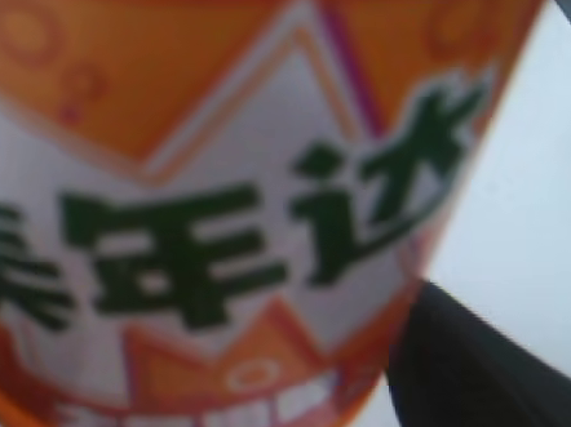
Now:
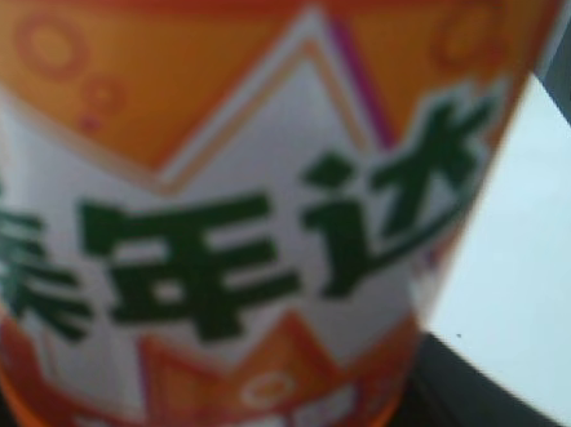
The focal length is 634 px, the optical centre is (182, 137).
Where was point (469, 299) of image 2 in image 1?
[514, 161]
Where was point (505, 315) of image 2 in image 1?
[542, 173]
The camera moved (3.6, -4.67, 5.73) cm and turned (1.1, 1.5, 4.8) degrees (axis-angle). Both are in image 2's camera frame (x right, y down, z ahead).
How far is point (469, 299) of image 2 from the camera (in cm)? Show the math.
Match in image 1: (514, 161)
Lens distortion: small
With the camera's turn undone = (514, 161) rotated by (-1.1, -1.5, -4.8) degrees = (495, 146)
Shift in y = 146 − 299 = -153 px
Pixels from centre = 146 − 137 = 9 px
Depth = (focal length × move down − pixels from centre × move ahead) / shift = (634 × (-4.67) − 9 × 5.73) / (-153) = (-2960.78 − 51.57) / (-153) = -3012.35 / (-153) = 19.7 cm
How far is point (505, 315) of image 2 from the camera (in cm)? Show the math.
Match in image 1: (542, 173)
Lens distortion: small
With the camera's turn undone = (542, 173) rotated by (-1.1, -1.5, -4.8) degrees = (523, 155)
Shift in y = 155 − 315 = -160 px
Pixels from centre = 155 − 137 = 18 px
Depth = (focal length × move down − pixels from centre × move ahead) / shift = (634 × (-4.67) − 18 × 5.73) / (-160) = (-2960.78 − 103.14) / (-160) = -3063.92 / (-160) = 19.1 cm
